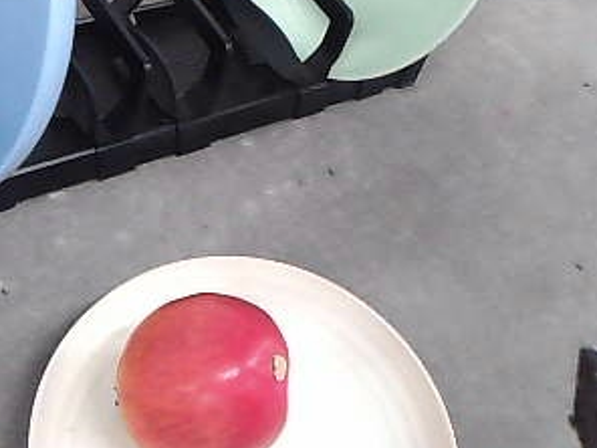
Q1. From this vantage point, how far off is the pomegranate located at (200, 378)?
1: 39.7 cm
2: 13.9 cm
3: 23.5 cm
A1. 1

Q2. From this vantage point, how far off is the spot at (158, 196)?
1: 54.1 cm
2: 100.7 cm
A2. 1

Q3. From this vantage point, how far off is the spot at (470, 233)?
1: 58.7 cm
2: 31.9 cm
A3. 1

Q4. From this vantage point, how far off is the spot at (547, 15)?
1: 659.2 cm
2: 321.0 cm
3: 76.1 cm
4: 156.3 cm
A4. 3

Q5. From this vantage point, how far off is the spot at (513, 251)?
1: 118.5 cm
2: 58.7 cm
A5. 2

